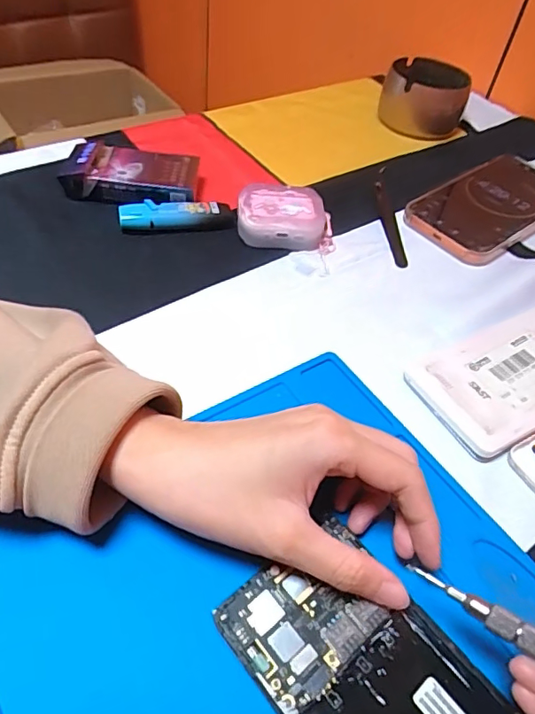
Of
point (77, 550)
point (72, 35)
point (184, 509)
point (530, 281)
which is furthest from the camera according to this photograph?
point (72, 35)

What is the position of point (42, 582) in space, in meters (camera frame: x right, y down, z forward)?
(-0.097, 0.097, 0.223)

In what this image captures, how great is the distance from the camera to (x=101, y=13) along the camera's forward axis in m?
1.10

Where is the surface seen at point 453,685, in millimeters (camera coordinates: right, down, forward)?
(75, 133, 210)

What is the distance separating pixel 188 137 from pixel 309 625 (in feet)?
1.39

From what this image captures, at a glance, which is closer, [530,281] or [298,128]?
[530,281]

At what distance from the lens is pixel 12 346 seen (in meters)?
0.24

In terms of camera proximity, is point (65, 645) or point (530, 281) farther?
point (530, 281)

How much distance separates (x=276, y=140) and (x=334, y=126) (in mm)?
67

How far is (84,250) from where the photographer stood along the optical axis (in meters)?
0.39

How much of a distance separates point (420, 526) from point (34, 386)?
173 mm

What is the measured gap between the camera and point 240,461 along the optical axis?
0.21 meters

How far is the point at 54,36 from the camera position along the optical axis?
44.04 inches

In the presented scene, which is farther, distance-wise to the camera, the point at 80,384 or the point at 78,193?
the point at 78,193

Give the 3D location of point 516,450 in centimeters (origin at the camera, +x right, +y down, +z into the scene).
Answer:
(13.9, 5.2, 29.0)

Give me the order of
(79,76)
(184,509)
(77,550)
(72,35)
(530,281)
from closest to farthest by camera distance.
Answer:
(184,509), (77,550), (530,281), (79,76), (72,35)

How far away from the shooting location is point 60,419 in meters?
0.21

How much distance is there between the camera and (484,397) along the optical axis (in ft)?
1.00

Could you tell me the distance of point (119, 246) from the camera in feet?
1.27

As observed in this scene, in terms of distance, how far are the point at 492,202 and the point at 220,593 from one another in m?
0.39

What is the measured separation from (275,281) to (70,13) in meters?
1.06

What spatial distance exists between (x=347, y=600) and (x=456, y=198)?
347 millimetres

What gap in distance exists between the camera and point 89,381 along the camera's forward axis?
228 mm
